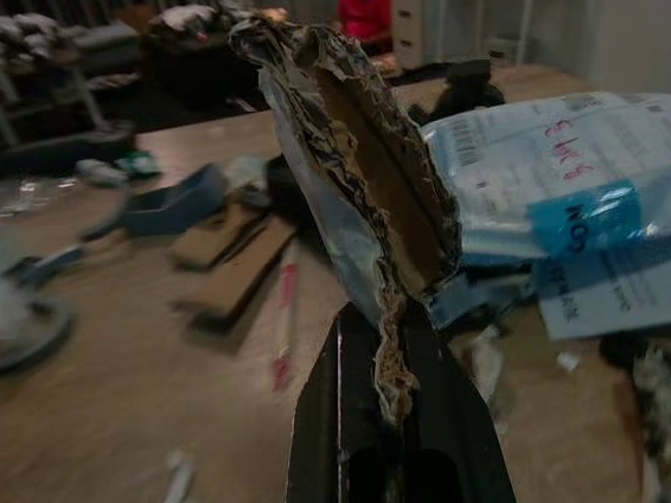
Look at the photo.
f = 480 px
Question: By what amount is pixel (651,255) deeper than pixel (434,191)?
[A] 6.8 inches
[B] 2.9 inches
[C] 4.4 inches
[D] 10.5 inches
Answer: A

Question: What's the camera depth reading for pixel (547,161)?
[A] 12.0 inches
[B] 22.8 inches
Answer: A

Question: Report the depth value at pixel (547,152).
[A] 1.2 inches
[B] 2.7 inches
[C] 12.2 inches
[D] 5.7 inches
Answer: C

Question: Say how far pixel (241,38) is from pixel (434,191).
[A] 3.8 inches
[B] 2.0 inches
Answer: B

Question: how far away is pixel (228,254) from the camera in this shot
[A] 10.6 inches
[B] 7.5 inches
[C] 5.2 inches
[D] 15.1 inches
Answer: D

